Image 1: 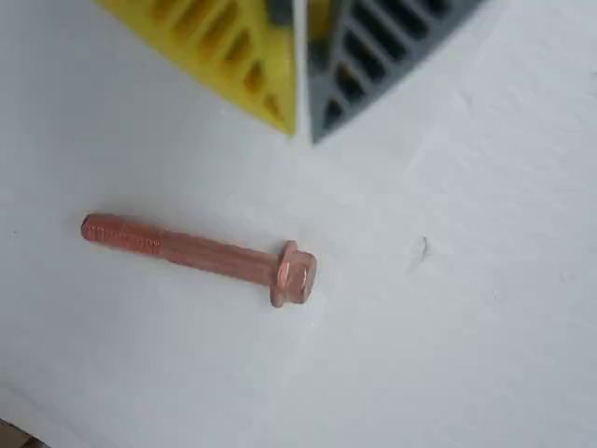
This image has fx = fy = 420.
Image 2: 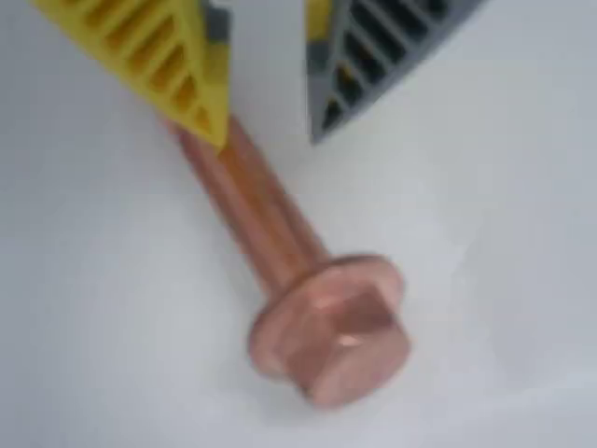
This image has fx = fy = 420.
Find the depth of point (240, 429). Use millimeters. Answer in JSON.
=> {"estimate_mm": 157}
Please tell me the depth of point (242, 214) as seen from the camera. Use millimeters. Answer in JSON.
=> {"estimate_mm": 108}
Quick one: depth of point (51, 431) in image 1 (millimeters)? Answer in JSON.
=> {"estimate_mm": 218}
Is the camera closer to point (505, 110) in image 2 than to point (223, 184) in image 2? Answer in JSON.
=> {"estimate": false}
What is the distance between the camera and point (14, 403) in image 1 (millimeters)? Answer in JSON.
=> {"estimate_mm": 218}
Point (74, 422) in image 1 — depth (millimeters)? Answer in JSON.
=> {"estimate_mm": 218}
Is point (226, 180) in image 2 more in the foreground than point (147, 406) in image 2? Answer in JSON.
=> {"estimate": true}
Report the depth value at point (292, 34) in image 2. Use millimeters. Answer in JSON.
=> {"estimate_mm": 126}
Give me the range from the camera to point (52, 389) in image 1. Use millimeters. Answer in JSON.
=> {"estimate_mm": 219}
